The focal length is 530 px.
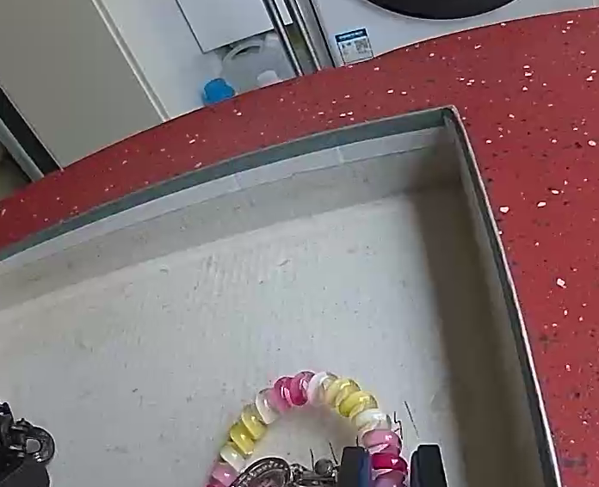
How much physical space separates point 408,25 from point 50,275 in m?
0.973

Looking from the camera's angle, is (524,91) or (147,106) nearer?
(524,91)

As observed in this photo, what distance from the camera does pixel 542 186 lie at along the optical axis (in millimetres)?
185

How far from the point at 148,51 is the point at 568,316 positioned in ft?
2.978

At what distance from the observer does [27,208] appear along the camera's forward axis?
34.7cm

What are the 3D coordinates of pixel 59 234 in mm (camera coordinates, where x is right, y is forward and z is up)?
(-111, 228, 8)

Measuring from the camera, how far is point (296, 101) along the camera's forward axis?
293 mm

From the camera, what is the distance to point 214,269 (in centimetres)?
21.2

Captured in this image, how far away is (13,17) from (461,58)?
798 mm

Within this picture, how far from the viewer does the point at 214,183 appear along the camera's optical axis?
0.207 m

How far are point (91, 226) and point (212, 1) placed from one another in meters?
0.977

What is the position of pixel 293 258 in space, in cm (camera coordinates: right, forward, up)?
(-0.2, 19.9, -0.6)

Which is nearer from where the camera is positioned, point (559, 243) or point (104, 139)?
point (559, 243)

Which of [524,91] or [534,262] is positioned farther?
[524,91]

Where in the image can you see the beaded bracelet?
(295,459)

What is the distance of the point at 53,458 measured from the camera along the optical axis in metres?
0.180

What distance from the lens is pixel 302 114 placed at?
28.0 centimetres

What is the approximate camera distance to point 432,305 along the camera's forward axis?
0.162 m
